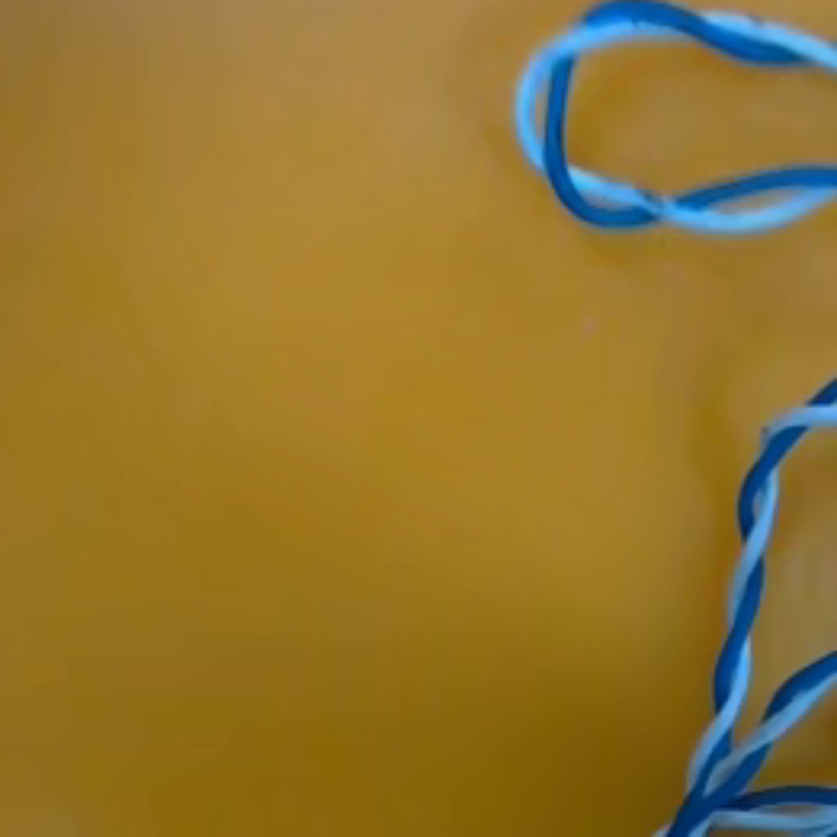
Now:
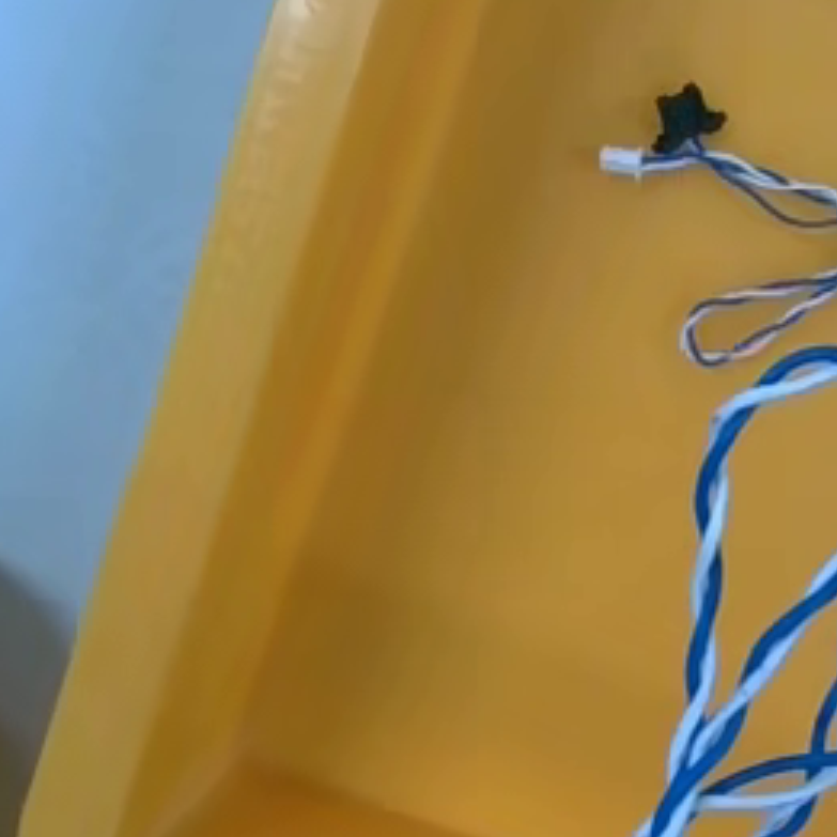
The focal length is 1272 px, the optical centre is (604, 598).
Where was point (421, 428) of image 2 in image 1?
out of view
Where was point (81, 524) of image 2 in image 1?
out of view
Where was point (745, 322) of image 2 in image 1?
[746, 130]
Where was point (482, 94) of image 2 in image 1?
out of view
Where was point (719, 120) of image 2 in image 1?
out of view
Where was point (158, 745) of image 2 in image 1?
out of view
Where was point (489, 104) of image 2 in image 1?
out of view
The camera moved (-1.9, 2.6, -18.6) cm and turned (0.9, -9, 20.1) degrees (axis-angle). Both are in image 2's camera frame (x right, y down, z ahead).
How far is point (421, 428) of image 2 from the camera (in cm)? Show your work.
Match in image 1: out of view, so can't triangulate
Depth by eye ≈ 27.3 cm
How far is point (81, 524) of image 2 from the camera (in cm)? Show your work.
Match in image 1: out of view, so can't triangulate
Depth by eye ≈ 28.2 cm
